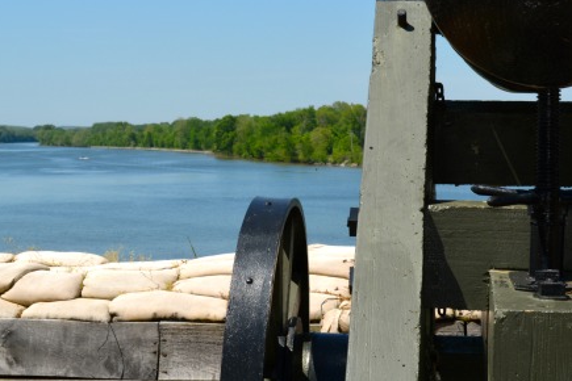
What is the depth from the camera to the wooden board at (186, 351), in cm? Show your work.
Edge pixels: (158, 351), (222, 351)
True size parallel to the image plane ≈ 30.0 cm
Size in pixels = 222 − 158 = 64 px
Focal length ≈ 1070 px
Distance = focal length × true size ÷ size in pixels = 1070 × 30.0 ÷ 64 = 501.6 cm
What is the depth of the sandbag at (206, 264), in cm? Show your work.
Edge pixels: (179, 268), (233, 264)
True size parallel to the image plane ≈ 29.9 cm
Size in pixels = √((233 − 179)² + (268 − 264)²) = 54 px
Distance = focal length × true size ÷ size in pixels = 1070 × 29.9 ÷ 54 = 592.5 cm
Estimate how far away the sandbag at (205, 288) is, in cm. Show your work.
Edge pixels: (174, 283), (229, 291)
True size parallel to the image plane ≈ 27.6 cm
Size in pixels = √((229 − 174)² + (291 − 283)²) = 56 px
Distance = focal length × true size ÷ size in pixels = 1070 × 27.6 ÷ 56 = 527.4 cm
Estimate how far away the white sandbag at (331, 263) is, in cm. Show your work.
Edge pixels: (308, 261), (353, 261)
True size parallel to the image plane ≈ 26.2 cm
Size in pixels = 353 − 308 = 45 px
Distance = focal length × true size ÷ size in pixels = 1070 × 26.2 ÷ 45 = 623.0 cm
